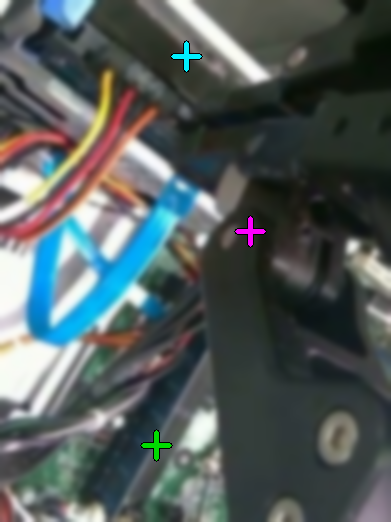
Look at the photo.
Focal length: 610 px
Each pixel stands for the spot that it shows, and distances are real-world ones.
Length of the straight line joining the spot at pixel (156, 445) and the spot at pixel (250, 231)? 0.223m
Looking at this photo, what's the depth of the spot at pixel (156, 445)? 0.309m
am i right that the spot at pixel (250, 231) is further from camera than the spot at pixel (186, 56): No
